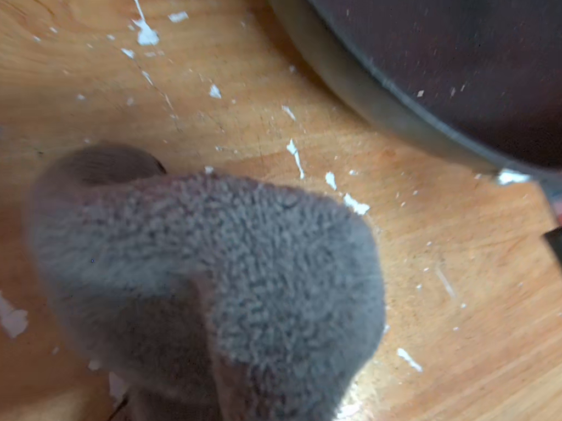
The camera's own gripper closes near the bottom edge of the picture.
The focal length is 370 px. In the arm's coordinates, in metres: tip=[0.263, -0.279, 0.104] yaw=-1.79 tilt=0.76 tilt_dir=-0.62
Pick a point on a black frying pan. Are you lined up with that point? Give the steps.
Black frying pan: pixel (481, 7)
Spot straight below the gripper: (209, 365)
Offset right in the picture ≈ 0.196 m
Offset up in the picture ≈ 0.230 m
Picture right, in the arm's axes = (cos(yaw), sin(yaw)) = (cos(-1.79), sin(-1.79)) = (-0.217, -0.976)
Picture up, in the arm's axes = (-sin(yaw), cos(yaw)) = (0.976, -0.217)
Move = offset right · picture right + offset up · picture up = 0.196 · (-0.217, -0.976) + 0.230 · (0.976, -0.217) = (0.182, -0.241) m
New position = tip + move = (0.263, -0.279) + (0.182, -0.241) = (0.445, -0.520) m
Length of the move = √(0.182² + (-0.241)²) = 0.302 m
Lined up (within 0.02 m)? 0.302 ≥ 0.02, so no
